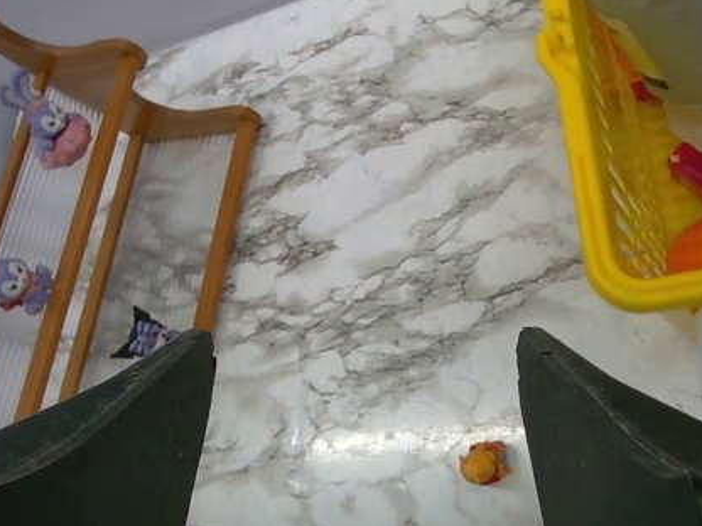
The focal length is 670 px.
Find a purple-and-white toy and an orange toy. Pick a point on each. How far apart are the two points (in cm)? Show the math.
Purple-and-white toy: at (19, 285), depth ~ 54.1 cm
Orange toy: at (483, 466), depth ~ 47.8 cm
Offset in the image plane ~ 39.3 cm
Depth offset = 54.1 - 47.8 = 6.3 cm
Distance = sqrt(offset in the image plane**2 + depth offset**2) = sqrt(39.3**2 + 6.3**2) = 39.8 cm
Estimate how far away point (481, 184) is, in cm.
60.3
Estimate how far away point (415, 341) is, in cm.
58.1
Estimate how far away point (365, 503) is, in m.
0.55
